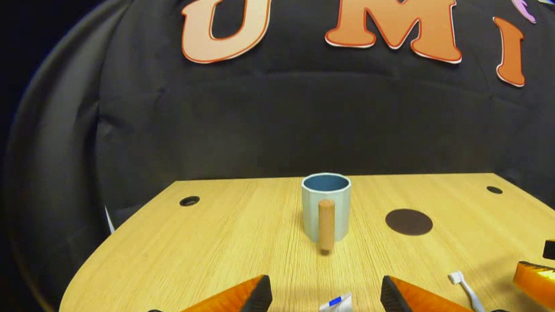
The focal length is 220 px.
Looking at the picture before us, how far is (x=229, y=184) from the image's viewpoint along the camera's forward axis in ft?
2.035

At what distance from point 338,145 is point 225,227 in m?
0.356

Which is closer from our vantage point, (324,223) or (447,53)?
(324,223)

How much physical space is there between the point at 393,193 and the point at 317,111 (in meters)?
0.298

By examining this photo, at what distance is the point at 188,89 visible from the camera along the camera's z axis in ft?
1.748

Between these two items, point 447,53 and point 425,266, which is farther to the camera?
point 447,53

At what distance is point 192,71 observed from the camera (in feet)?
1.677

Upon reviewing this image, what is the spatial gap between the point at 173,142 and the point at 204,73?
0.251 metres

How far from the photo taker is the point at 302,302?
8.54 inches

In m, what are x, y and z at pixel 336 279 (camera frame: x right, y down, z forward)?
(0.077, 0.197, 0.249)

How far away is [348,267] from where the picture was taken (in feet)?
0.881

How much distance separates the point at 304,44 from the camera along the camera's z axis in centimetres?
44.1

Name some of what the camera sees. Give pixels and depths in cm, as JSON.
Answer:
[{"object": "pale blue cup", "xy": [326, 213], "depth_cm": 27.9}, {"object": "wooden desktop", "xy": [214, 237], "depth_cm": 38.2}, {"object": "dark round coaster", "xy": [408, 222], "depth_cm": 34.8}]

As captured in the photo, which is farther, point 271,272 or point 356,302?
point 271,272

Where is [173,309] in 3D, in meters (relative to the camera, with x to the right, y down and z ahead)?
(-0.170, 0.232, 0.208)

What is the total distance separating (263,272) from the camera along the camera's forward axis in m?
0.282

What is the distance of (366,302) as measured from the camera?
19.8 cm

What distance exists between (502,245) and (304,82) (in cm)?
59.1
